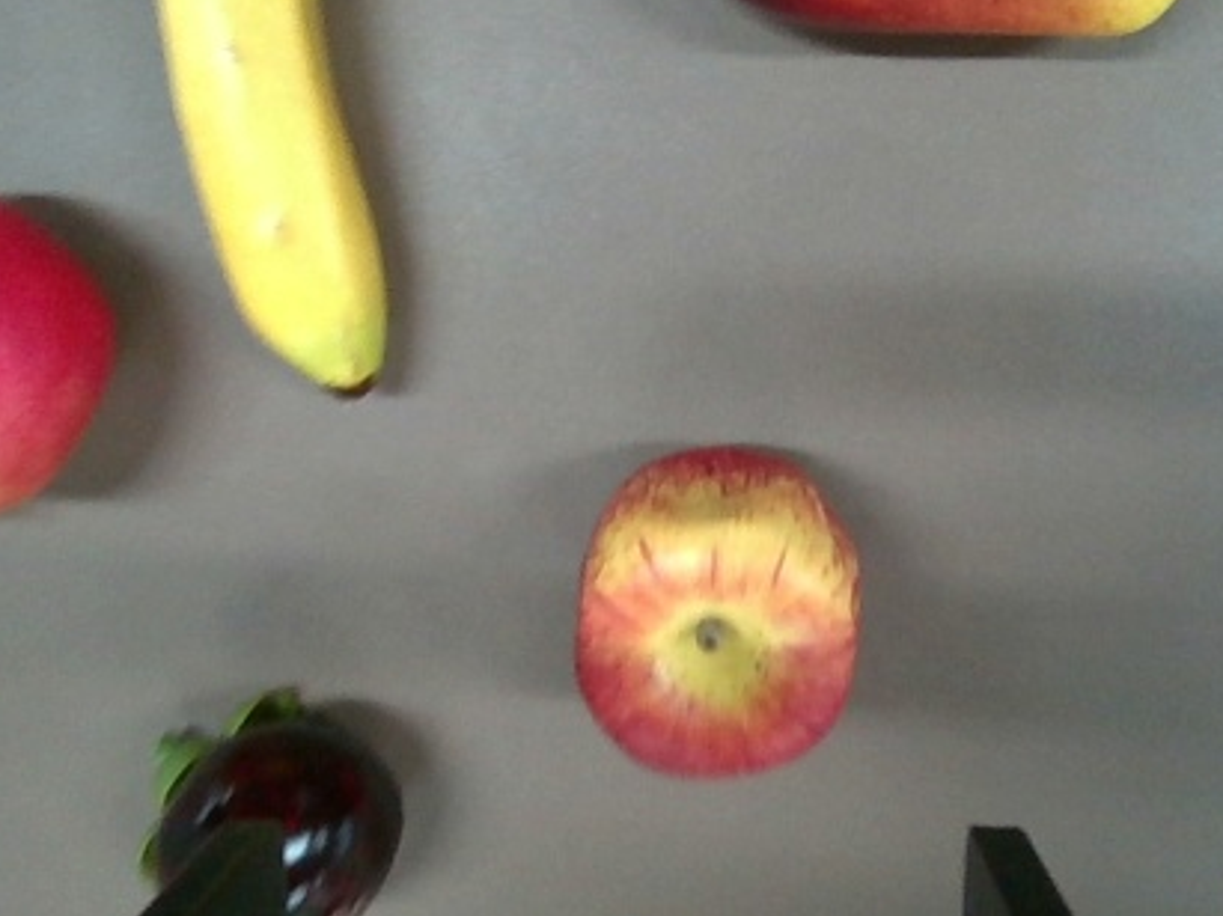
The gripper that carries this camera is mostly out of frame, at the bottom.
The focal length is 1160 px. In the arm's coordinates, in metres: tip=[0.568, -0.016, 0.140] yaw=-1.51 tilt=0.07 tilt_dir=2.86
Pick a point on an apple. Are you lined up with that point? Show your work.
Apple: pixel (718, 626)
Where the gripper would land: (659, 678)
Error right in the picture ≈ 0.014 m
Error up in the picture ≈ 0.011 m
Picture right, in the arm's axes = (cos(yaw), sin(yaw)) = (cos(-1.51), sin(-1.51)) = (0.061, -0.998)
Picture up, in the arm's axes = (-sin(yaw), cos(yaw)) = (0.998, 0.061)
Move = error right × picture right + error up × picture up = 0.014 × (0.061, -0.998) + 0.011 × (0.998, 0.061) = (0.012, -0.013) m
Target = tip + move = (0.568, -0.016) + (0.012, -0.013) = (0.580, -0.029) m
Length of the move = √(0.012² + (-0.013)²) = 0.018 m
Lined up (within 0.02 m)? 0.018 < 0.02, so yes
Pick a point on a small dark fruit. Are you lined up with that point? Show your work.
Small dark fruit: pixel (287, 765)
Where the gripper would land: (659, 678)
Error right in the picture ≈ -0.095 m
Error up in the picture ≈ -0.032 m
Picture right, in the arm's axes = (cos(yaw), sin(yaw)) = (cos(-1.51), sin(-1.51)) = (0.061, -0.998)
Picture up, in the arm's axes = (-sin(yaw), cos(yaw)) = (0.998, 0.061)
Move = error right × picture right + error up × picture up = -0.095 × (0.061, -0.998) + (-0.032) × (0.998, 0.061) = (-0.038, 0.093) m
Target = tip + move = (0.568, -0.016) + (-0.038, 0.093) = (0.530, 0.077) m
Length of the move = √((-0.038)² + 0.093²) = 0.100 m
Lined up (within 0.02 m)? 0.100 ≥ 0.02, so no
